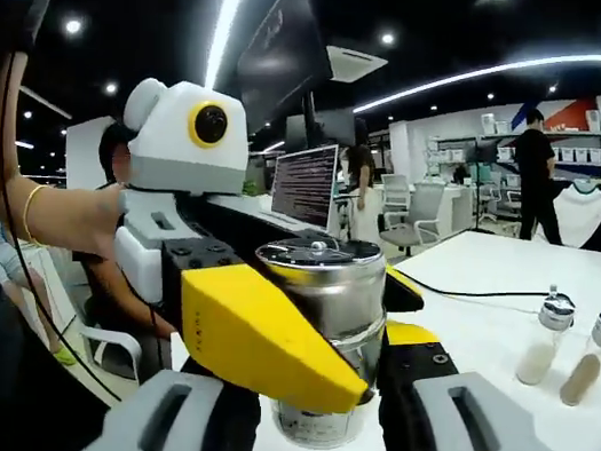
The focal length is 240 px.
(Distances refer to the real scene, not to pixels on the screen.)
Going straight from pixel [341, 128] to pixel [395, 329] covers 198 centimetres.
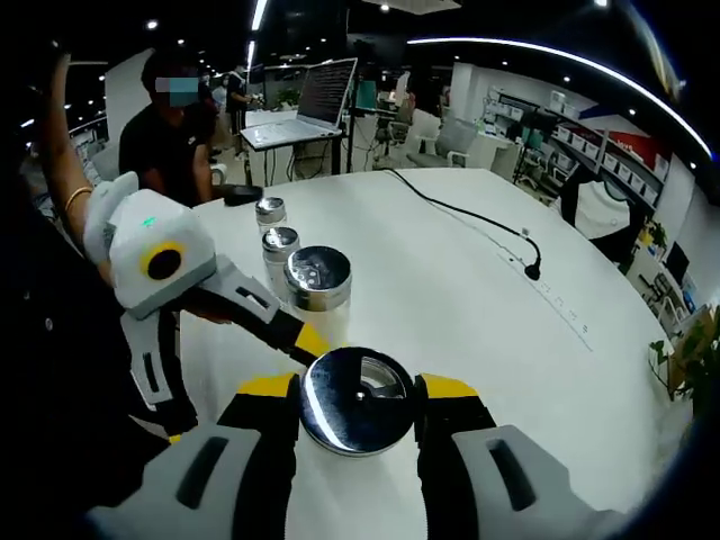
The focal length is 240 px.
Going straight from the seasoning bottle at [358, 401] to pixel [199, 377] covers 23 centimetres.
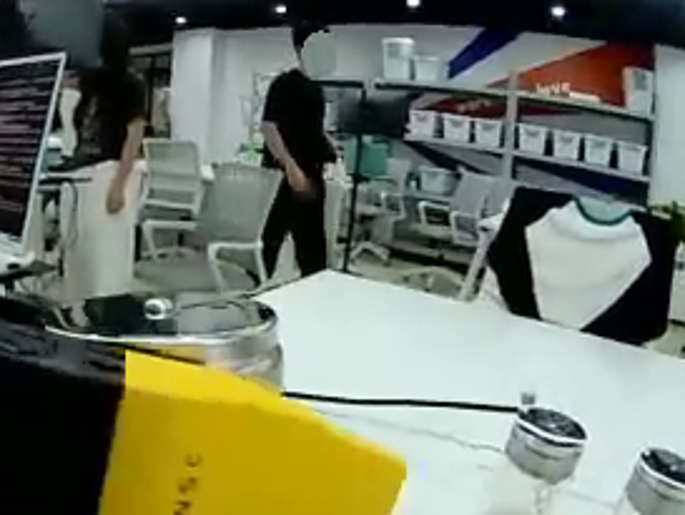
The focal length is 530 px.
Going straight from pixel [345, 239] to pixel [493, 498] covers 435 centimetres.
